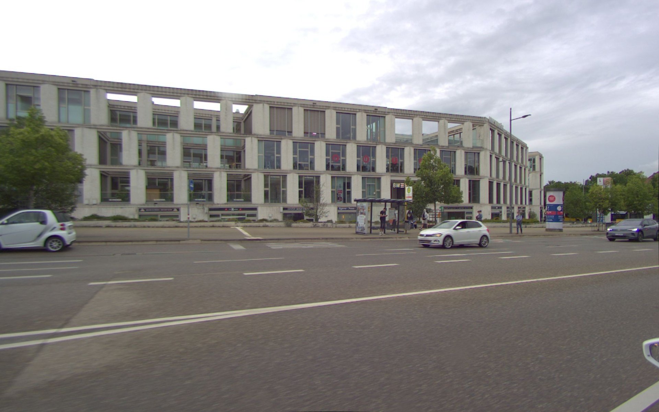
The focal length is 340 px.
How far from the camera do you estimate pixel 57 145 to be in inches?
616

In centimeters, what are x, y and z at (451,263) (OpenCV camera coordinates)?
(347, 154, 979)

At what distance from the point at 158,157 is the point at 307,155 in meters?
19.8

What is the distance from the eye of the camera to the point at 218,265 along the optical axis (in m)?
9.58

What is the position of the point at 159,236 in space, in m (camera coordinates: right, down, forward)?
(-8.66, 1.36, 16.98)

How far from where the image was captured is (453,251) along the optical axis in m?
13.8

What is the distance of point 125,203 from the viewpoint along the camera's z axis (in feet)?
117

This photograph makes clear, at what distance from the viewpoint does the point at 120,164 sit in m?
35.6

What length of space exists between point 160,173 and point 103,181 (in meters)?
6.18

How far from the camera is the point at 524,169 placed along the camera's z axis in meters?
71.9

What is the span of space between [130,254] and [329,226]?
18252 mm

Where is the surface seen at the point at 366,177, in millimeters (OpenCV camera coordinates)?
(4600, -4022, 45325)

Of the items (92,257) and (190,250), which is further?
(190,250)

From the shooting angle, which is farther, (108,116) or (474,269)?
(108,116)

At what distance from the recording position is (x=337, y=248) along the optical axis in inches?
607

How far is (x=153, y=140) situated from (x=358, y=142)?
26331 millimetres

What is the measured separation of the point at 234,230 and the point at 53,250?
33.8ft

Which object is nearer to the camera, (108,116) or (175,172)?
(175,172)

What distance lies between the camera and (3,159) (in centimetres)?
1461

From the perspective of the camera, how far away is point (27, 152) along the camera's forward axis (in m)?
14.9

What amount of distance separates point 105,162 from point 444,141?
42.0 m

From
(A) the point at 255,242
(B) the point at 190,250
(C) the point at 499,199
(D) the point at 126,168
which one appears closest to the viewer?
(B) the point at 190,250

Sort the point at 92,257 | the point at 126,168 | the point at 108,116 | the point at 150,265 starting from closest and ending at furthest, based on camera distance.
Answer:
the point at 150,265, the point at 92,257, the point at 126,168, the point at 108,116
